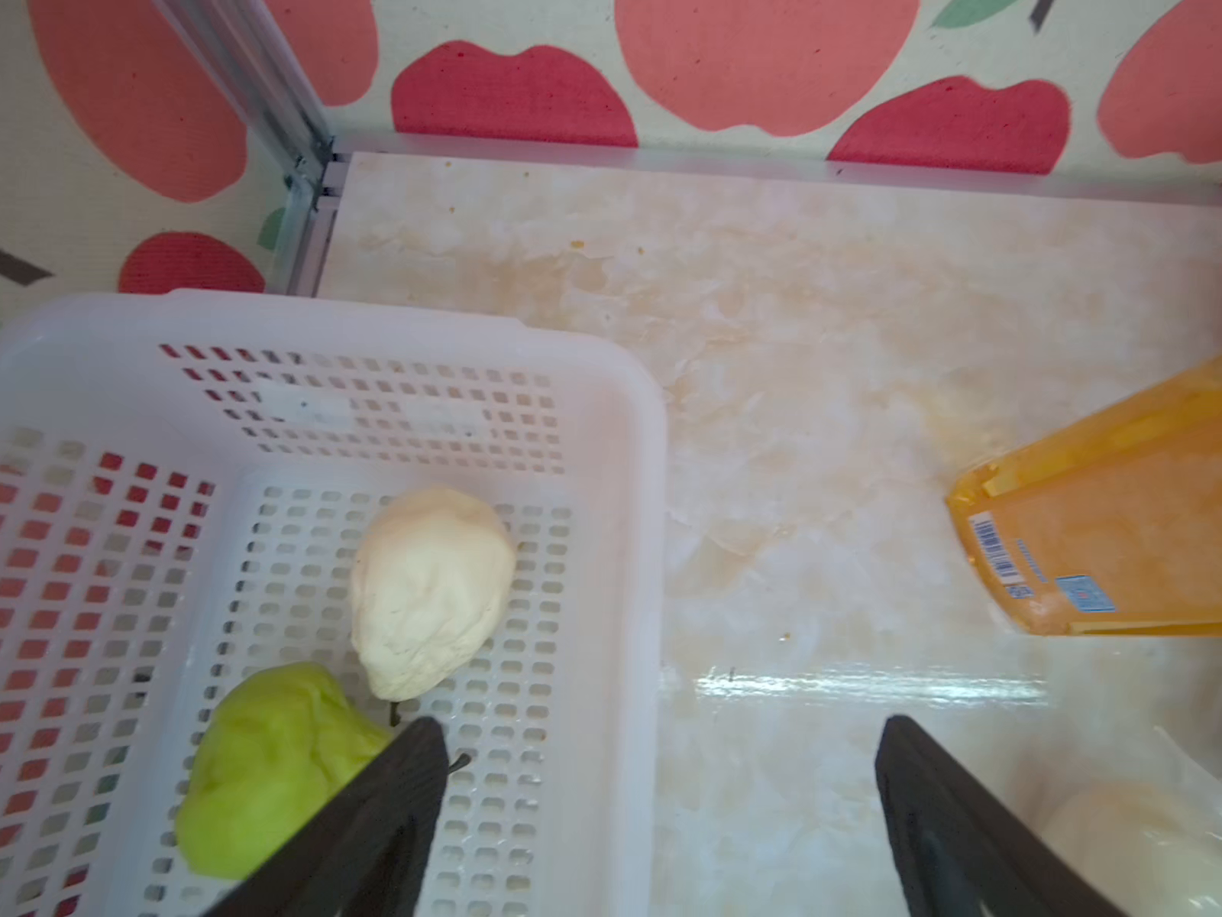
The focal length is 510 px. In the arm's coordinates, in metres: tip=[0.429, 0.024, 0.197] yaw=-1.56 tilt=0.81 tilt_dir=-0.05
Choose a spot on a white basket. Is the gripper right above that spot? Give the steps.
White basket: at (183, 441)
Spot straight below the gripper: (651, 696)
Offset right in the picture ≈ -0.224 m
Offset up in the picture ≈ 0.103 m
Picture right, in the arm's axes = (cos(yaw), sin(yaw)) = (cos(-1.56), sin(-1.56)) = (0.011, -1.000)
Picture up, in the arm's axes = (-sin(yaw), cos(yaw)) = (1.000, 0.011)
Move = offset right × picture right + offset up × picture up = -0.224 × (0.011, -1.000) + 0.103 × (1.000, 0.011) = (0.101, 0.225) m
Goal = tip + move = (0.429, 0.024) + (0.101, 0.225) = (0.530, 0.249) m
Length of the move = √(0.101² + 0.225²) = 0.247 m
Lined up (within 0.02 m)? 0.247 ≥ 0.02, so no
